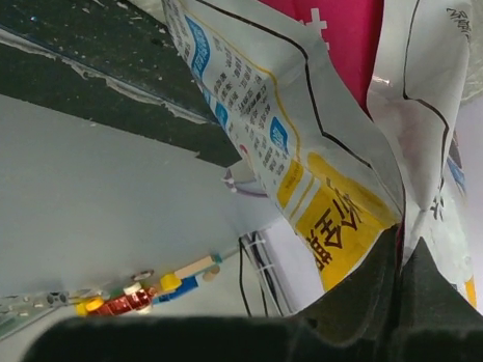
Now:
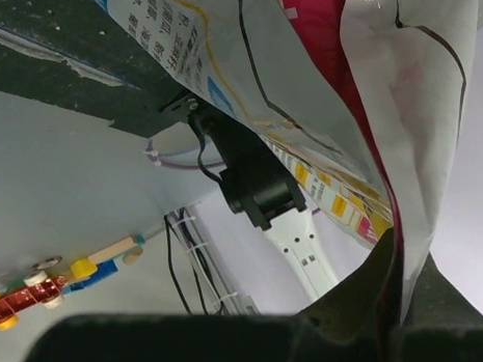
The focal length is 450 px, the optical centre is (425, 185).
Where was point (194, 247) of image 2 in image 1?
[263, 268]
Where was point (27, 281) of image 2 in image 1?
[125, 290]
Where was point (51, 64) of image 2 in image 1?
[153, 107]
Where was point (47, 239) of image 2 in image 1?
[143, 253]
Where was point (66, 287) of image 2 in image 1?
[156, 298]
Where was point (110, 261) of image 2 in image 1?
[192, 277]
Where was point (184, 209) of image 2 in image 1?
[256, 232]
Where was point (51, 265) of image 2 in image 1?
[145, 277]
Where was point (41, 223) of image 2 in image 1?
[138, 239]
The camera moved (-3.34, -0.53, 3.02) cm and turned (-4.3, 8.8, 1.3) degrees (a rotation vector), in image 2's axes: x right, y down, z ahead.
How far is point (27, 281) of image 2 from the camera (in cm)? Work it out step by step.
In image 1: (125, 290)
Lens distortion: too large to triangulate
Depth by eye ≈ 70.9 cm
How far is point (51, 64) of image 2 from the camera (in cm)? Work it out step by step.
In image 1: (153, 107)
Lens distortion: too large to triangulate
Depth by eye ≈ 33.7 cm
